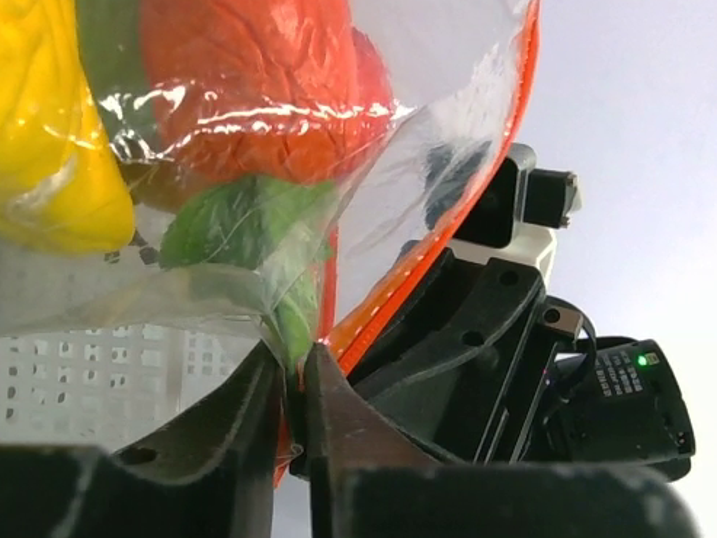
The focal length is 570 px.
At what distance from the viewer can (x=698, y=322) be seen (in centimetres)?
75.3

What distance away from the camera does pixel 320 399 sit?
10.1 centimetres

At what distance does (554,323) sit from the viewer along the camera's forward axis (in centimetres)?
22.2

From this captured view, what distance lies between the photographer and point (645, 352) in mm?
269

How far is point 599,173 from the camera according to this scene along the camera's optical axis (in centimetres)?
76.6

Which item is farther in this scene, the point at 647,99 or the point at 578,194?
the point at 647,99

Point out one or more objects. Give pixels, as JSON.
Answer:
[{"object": "zipper", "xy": [439, 234]}]

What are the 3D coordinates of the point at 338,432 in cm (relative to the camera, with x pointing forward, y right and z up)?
(8.6, -0.3, -2.5)

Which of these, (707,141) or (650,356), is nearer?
(650,356)

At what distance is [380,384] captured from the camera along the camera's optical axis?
0.546 feet

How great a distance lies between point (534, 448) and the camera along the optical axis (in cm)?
27.4

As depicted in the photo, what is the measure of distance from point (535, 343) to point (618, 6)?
718mm

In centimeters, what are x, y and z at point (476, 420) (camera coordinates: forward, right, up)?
(20.2, 4.1, -5.4)

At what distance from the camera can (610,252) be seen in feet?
2.495

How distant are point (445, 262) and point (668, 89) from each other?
2.266ft

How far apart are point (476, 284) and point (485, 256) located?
3.5 cm

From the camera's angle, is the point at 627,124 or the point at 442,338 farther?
the point at 627,124

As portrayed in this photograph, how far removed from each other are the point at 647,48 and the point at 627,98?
0.070 m
